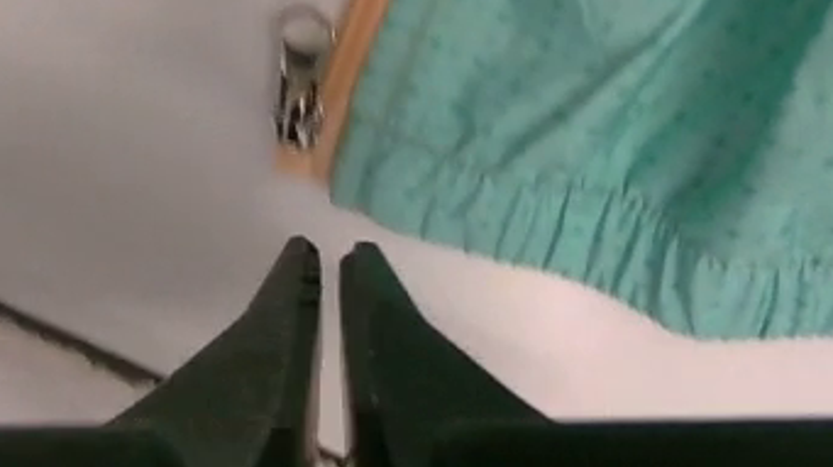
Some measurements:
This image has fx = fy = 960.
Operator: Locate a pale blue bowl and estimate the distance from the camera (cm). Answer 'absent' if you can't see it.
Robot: absent
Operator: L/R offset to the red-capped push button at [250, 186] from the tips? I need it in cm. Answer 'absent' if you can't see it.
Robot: absent
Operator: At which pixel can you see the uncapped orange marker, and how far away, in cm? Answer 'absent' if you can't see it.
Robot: absent
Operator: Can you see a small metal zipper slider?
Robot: Yep
